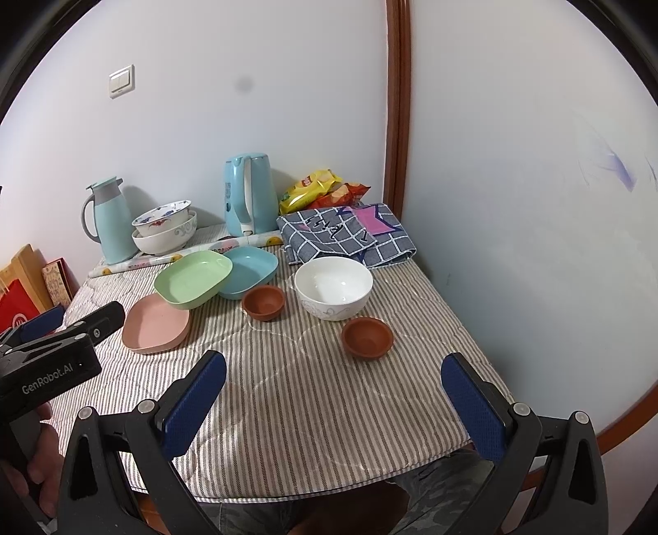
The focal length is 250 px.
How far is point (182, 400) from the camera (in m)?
0.068
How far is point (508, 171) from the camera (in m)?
0.348
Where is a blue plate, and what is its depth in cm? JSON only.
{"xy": [254, 266], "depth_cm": 50.8}
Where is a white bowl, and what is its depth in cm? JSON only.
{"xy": [332, 287], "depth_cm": 43.7}
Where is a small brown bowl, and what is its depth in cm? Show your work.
Pixel: (366, 337)
Opposite edges: (341, 332), (393, 343)
Apparent size = sqrt((393 - 341)**2 + (343 - 332)**2) = 53 px
True size ~ 7.3 cm
Distance = focal length * true size / apparent size = 250 * 7.3 / 53 = 34.4 cm
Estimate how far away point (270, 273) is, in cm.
45.1
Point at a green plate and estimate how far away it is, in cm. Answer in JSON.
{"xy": [193, 279], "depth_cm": 42.6}
